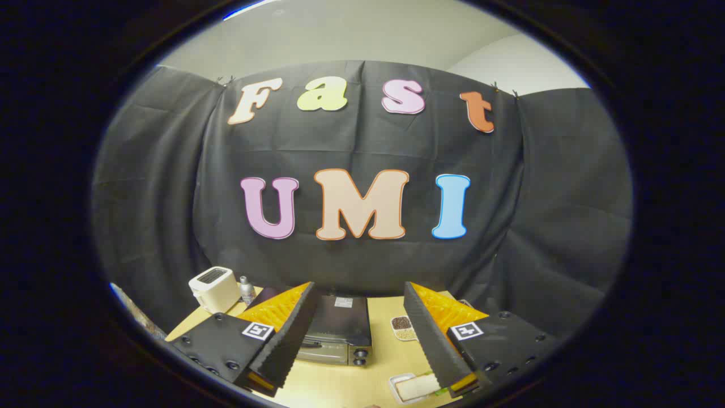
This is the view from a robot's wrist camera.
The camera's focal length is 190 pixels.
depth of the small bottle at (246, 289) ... 0.509 m
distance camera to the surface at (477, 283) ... 0.815 m
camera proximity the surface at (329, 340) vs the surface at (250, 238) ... the surface at (329, 340)
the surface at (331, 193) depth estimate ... 0.699 m
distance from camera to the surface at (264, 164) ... 0.694 m
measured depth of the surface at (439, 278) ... 0.763 m
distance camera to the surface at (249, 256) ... 0.757 m
